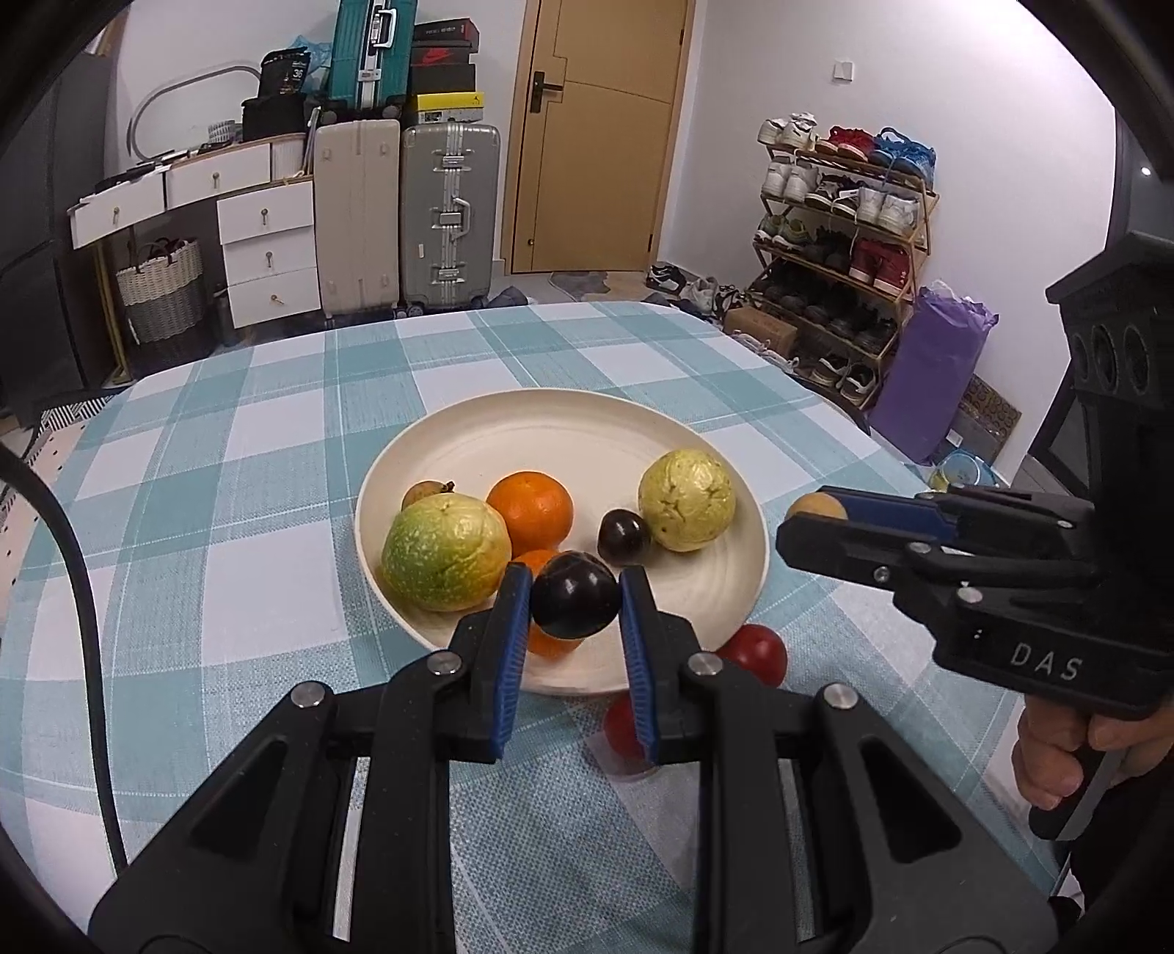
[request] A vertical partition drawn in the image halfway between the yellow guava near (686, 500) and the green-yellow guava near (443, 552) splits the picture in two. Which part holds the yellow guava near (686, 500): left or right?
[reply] Right.
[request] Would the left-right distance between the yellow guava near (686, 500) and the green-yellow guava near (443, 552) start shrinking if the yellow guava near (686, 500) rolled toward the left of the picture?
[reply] Yes.
